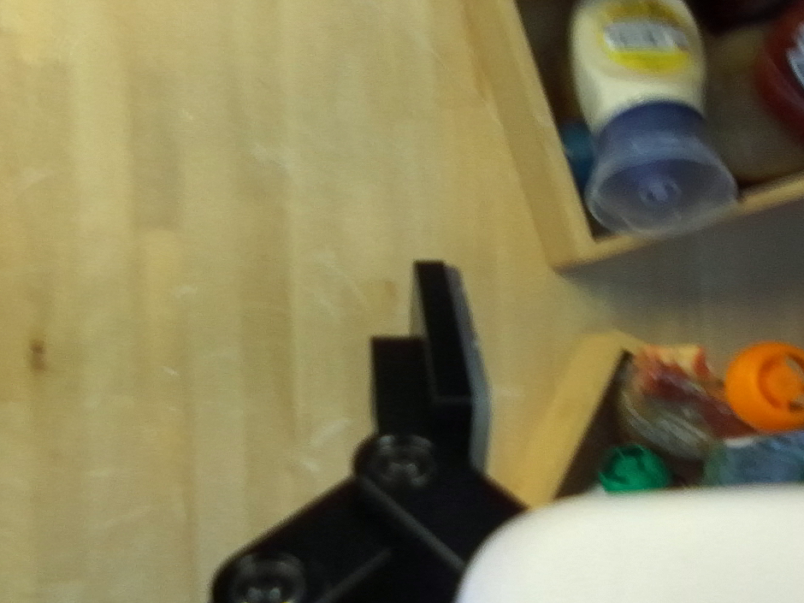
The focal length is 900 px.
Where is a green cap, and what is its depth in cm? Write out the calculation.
Pixel: (635, 469)
Endpoints: (600, 471), (664, 465)
Apparent size = √((664 − 600)² + (471 − 465)²) = 64 px
True size ≈ 3.1 cm
Depth = focal length × true size / apparent size = 900 × 3.1 / 64 = 43.6 cm
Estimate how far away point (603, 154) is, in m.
0.410
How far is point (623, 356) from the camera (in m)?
0.444
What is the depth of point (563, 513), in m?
0.079
